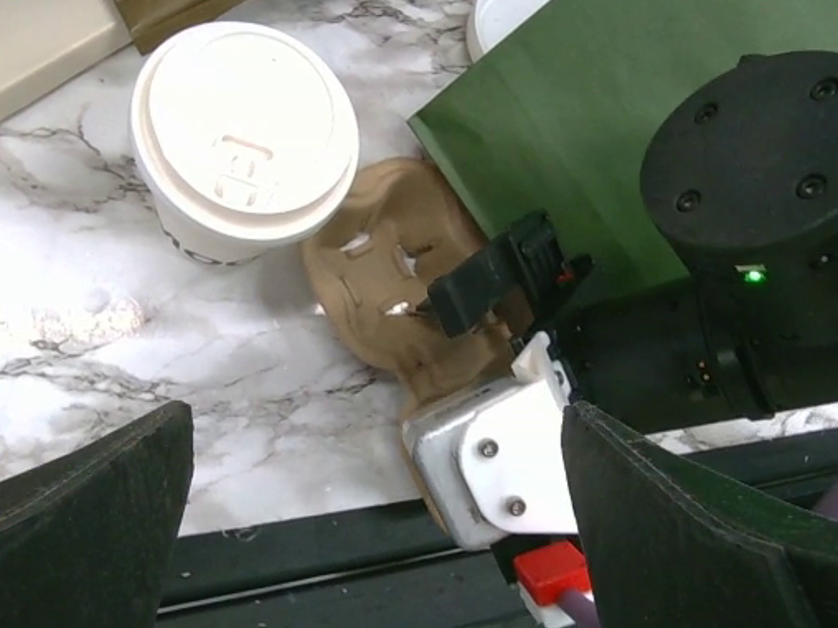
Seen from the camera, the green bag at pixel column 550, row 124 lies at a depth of 30.5 centimetres.
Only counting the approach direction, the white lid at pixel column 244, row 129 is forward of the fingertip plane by 13.8 centimetres.
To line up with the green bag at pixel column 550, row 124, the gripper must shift right.
